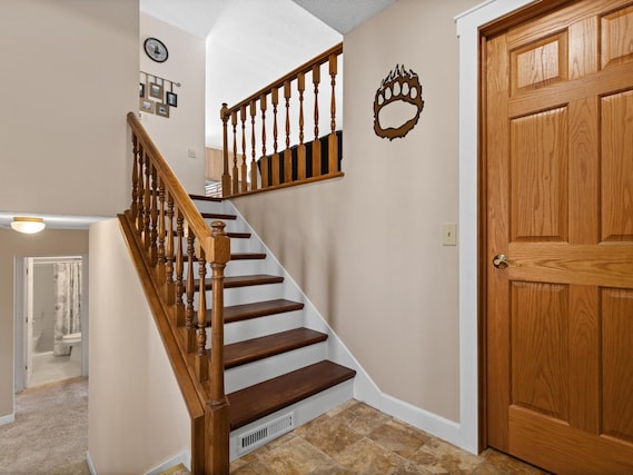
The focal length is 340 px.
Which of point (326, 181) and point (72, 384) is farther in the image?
point (72, 384)

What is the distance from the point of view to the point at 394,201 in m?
1.97

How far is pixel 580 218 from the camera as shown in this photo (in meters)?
1.41

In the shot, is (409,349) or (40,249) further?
(40,249)

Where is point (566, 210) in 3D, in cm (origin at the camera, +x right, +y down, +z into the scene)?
(105, -11, 144)

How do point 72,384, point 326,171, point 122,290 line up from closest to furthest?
1. point 122,290
2. point 326,171
3. point 72,384

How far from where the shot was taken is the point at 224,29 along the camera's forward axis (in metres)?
3.98

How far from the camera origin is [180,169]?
4209mm

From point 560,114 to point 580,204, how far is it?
15.5 inches

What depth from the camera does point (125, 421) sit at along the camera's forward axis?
239cm

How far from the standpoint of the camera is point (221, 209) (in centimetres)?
335

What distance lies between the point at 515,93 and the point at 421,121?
1.45 feet

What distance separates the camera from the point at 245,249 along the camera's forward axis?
9.80 feet

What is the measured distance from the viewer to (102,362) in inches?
110

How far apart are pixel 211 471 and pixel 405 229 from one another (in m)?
1.48

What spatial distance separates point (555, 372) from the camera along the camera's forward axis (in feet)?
4.83

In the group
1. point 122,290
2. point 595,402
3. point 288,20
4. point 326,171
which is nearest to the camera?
point 595,402

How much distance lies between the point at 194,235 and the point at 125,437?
1821mm

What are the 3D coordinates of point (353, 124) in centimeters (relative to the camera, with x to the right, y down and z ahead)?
(24, -74, 222)

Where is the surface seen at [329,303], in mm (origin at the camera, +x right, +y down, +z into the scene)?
(93, 460, 2387)

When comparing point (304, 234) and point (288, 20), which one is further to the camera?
point (288, 20)

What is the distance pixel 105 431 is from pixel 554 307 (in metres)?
3.43

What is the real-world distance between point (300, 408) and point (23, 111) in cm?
219
